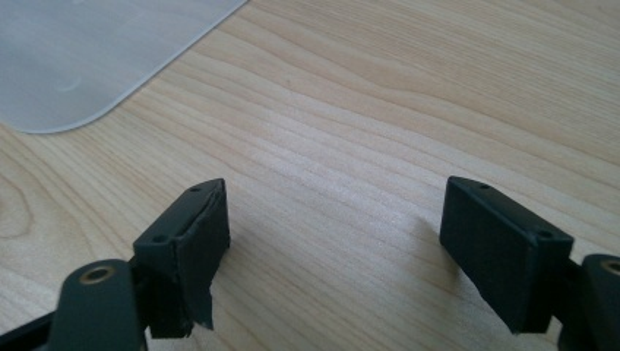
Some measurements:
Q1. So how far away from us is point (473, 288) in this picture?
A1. 101mm

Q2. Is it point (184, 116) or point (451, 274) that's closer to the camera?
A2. point (451, 274)

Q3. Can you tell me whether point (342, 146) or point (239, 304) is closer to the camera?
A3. point (239, 304)

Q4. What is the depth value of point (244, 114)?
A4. 135mm

